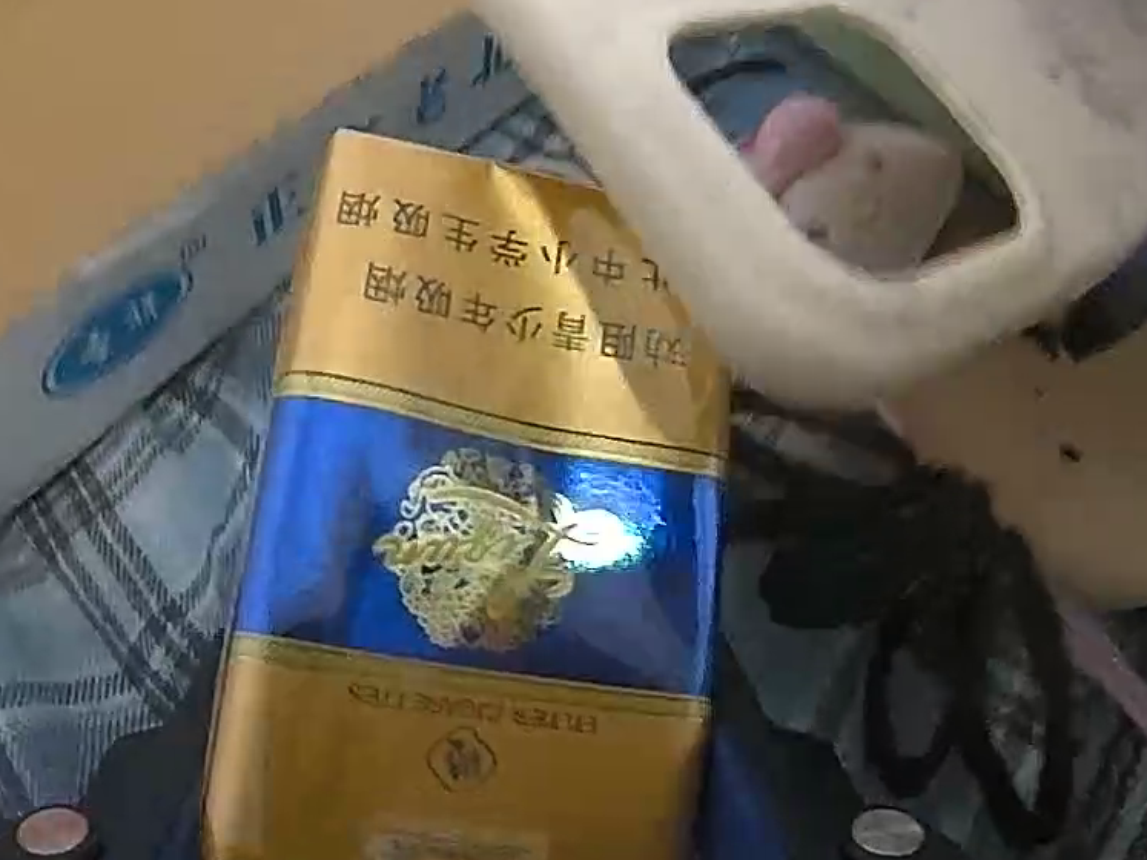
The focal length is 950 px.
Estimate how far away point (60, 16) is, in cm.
23.1
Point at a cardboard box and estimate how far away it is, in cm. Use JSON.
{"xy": [13, 155], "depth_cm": 20.4}
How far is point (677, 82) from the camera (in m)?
0.09
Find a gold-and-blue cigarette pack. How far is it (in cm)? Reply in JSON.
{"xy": [473, 627], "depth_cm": 9.3}
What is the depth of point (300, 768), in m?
0.09
